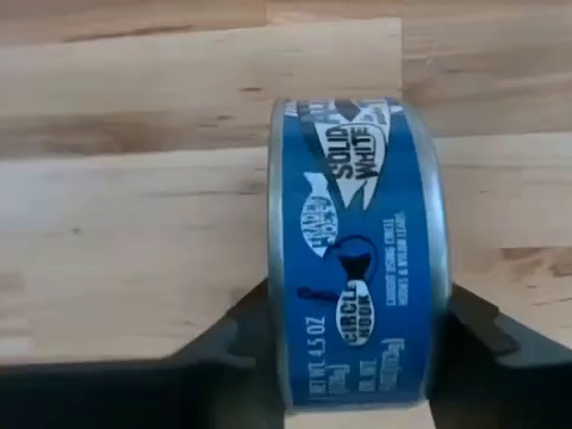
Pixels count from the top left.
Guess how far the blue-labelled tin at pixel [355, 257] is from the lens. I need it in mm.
73

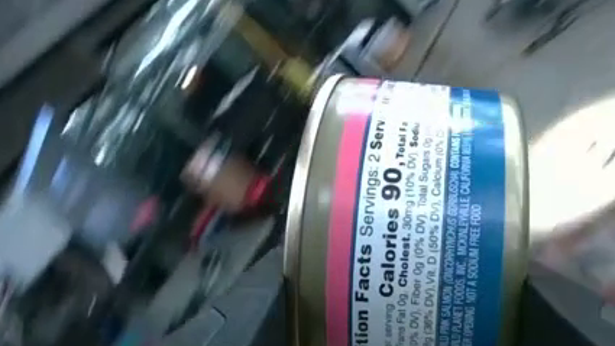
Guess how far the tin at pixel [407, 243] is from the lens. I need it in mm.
85

